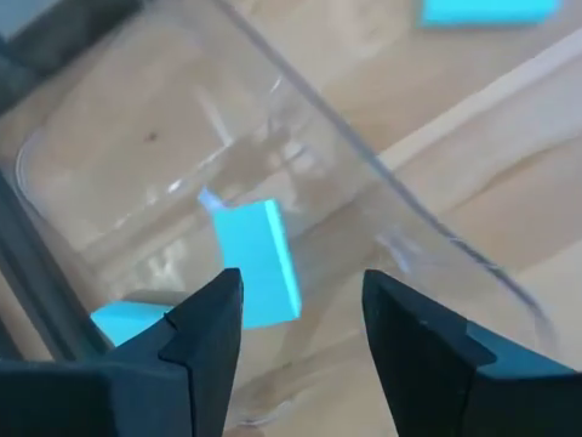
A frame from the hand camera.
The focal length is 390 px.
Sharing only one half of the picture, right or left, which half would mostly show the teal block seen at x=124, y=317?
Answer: left
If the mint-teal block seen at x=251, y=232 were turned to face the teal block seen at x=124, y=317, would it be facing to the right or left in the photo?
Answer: left
